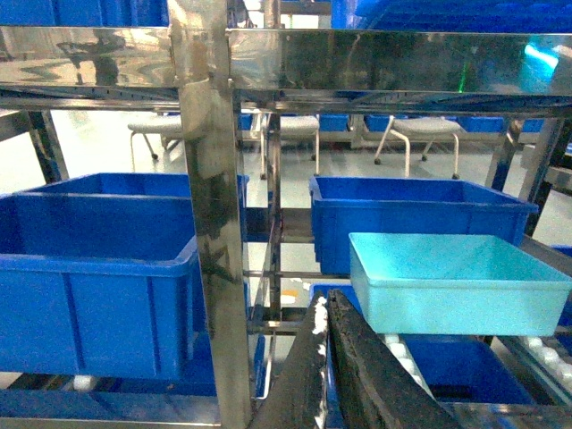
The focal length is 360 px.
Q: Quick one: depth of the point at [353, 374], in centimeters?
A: roughly 7.8 centimeters
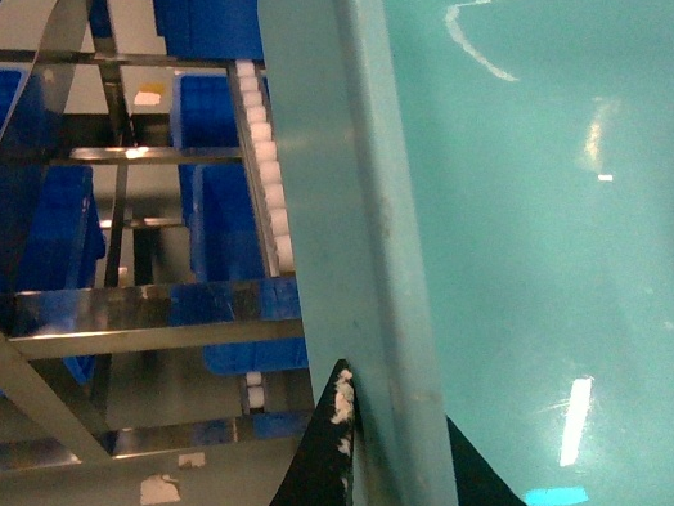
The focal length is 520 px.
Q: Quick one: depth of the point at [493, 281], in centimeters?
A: roughly 16.8 centimeters
